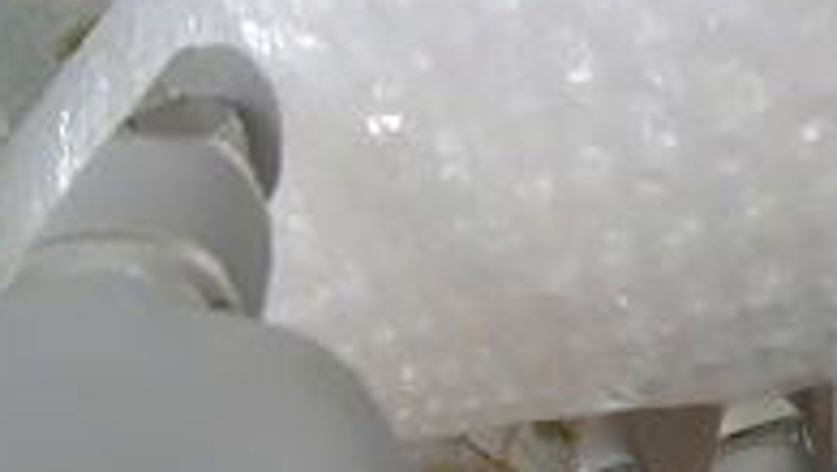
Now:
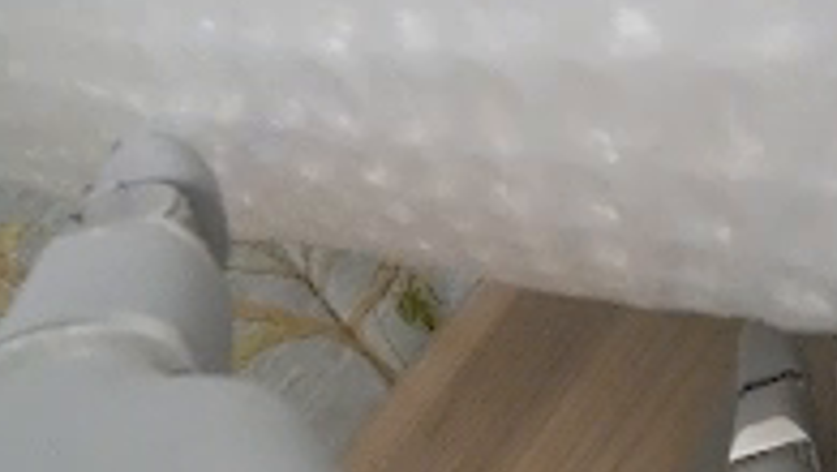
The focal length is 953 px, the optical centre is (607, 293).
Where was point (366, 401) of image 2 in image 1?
out of view
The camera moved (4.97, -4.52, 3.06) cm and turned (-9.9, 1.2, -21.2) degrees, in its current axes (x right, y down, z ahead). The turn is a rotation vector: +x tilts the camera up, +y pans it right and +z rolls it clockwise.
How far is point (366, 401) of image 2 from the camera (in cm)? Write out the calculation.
Match in image 1: out of view, so can't triangulate
Estimated depth ≈ 44.8 cm
